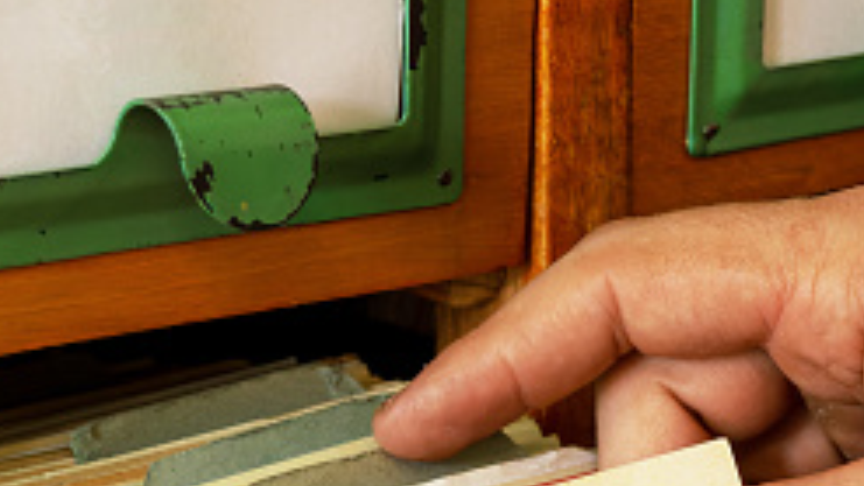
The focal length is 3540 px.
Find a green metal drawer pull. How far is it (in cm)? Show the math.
Pixel: (239, 152)
Edge pixels: (134, 103), (313, 187)
Span in pixels = √((313 − 134)² + (187 − 103)²) = 198 px
Actual span ≈ 3.6 cm
Depth = focal length × actual span ÷ span in pixels = 3540 × 3.6 ÷ 198 = 64.4 cm
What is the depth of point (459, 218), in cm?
69.9
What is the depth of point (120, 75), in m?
0.632
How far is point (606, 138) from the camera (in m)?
0.716
